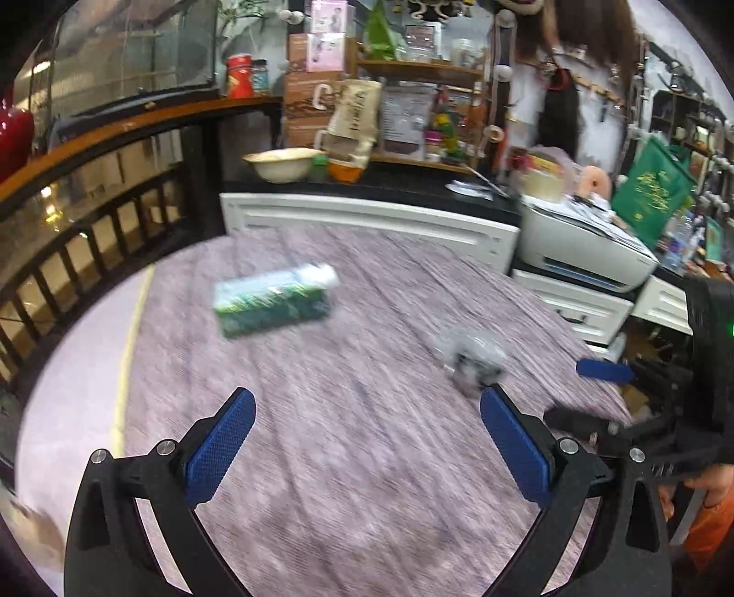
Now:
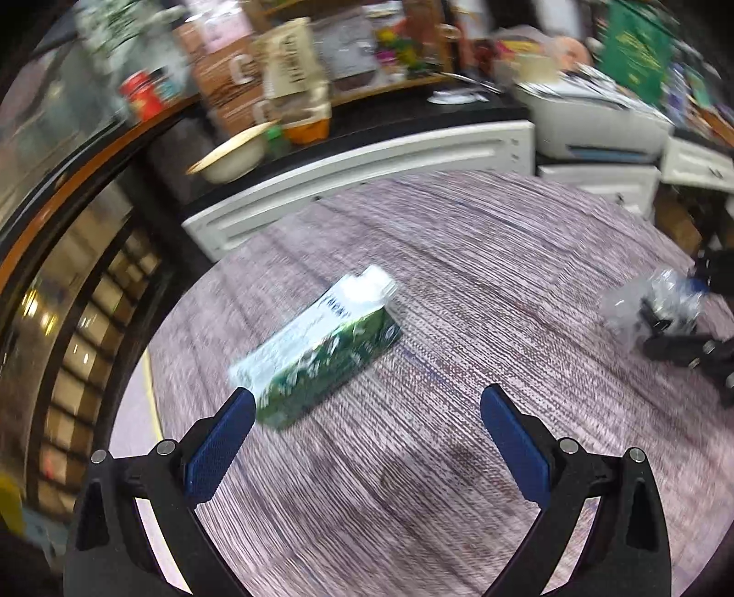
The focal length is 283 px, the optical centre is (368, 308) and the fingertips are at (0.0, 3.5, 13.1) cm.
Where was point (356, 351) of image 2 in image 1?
[295, 307]
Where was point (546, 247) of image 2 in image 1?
[457, 306]
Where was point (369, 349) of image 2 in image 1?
[304, 311]
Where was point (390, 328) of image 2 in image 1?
[321, 304]
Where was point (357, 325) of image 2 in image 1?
[303, 290]
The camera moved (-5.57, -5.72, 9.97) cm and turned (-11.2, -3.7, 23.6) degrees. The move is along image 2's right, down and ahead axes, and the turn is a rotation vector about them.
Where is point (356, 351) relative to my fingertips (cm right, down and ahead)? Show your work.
Same point in image 1: (295, 307)
Lens distortion: small
With the camera's turn undone = (295, 307) rotated by (11.2, 3.7, -23.6) degrees = (308, 279)
Disparity in y = 279 - 351 = -72 px
Pixels from centre = 279 - 308 = -29 px
Depth = (focal length * move down - pixels from centre * move ahead) / disparity = (283 * (-5.72) - (-29) * 9.97) / (-72) = (-1618.76 - (-289.13)) / (-72) = -1329.63 / (-72) = 18.5 cm
Right of the camera = (x - centre x) * depth / focal length = (356 - 368) * 18.5 / 283 = -0.8 cm
Down from the camera = (y - centre y) * depth / focal length = (351 - 308) * 18.5 / 283 = 2.8 cm
Offset = (right, down, depth) - fingertips = (-0.8, 2.8, 18.5) - (0.0, 3.5, 13.1) = (-0.8, -0.7, 5.4) cm
Between the fingers? no
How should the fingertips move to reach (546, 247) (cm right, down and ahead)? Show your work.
Same point in image 1: (457, 306)
Lens distortion: too large to triangulate
Depth: about 21.6 cm
Right of the camera: about 16.2 cm
Down from the camera: about -5.6 cm
Offset = (right, down, depth) - fingertips = (16.2, -5.6, 21.6) - (0.0, 3.5, 13.1) = (16.2, -9.1, 8.5) cm
Between the fingers? no
